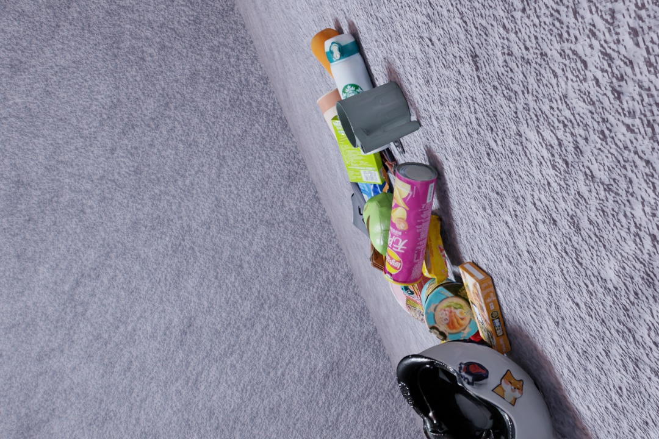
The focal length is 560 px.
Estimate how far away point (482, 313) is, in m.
0.94
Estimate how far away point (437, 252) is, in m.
1.02
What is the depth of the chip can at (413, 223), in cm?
96.3
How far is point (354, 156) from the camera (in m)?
1.18
